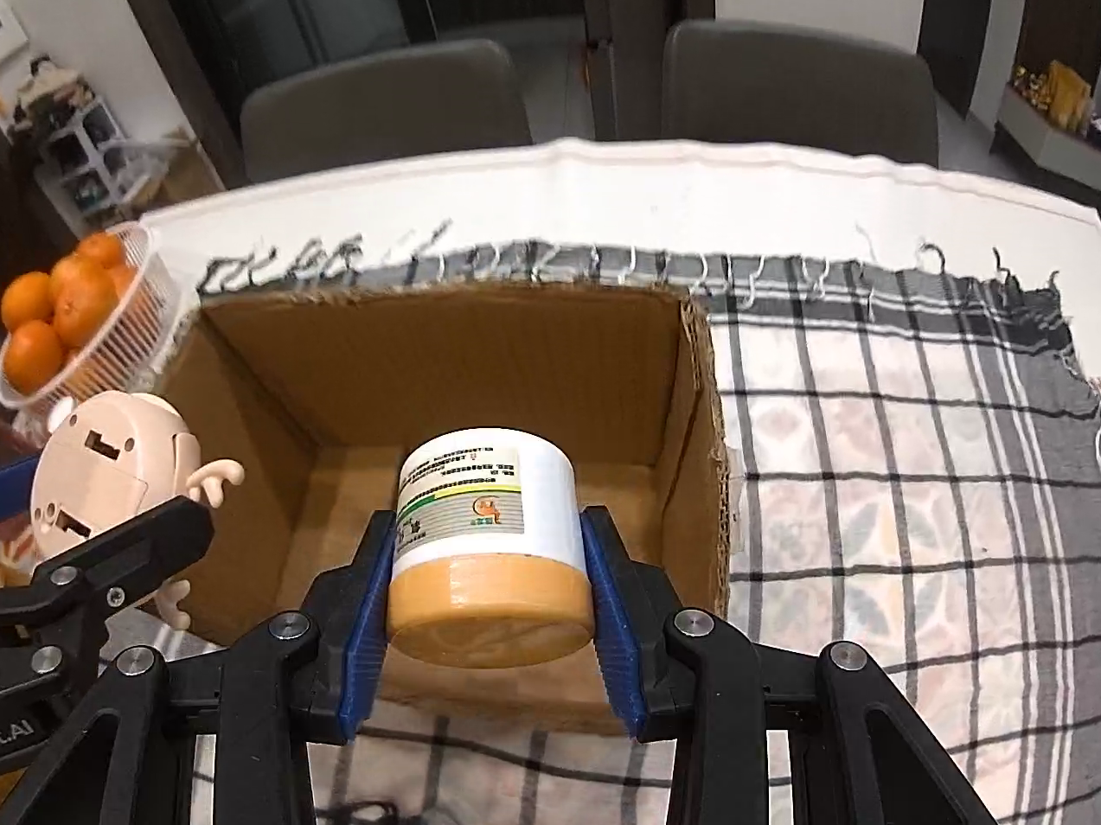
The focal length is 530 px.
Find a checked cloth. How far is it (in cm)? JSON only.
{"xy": [913, 425], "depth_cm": 27.4}
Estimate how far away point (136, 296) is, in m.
0.423
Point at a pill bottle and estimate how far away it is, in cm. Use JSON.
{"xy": [490, 585], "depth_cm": 8.4}
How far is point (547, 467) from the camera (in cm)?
10.4
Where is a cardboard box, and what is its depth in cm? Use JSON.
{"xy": [317, 389], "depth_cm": 27.8}
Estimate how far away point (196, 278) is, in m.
0.524
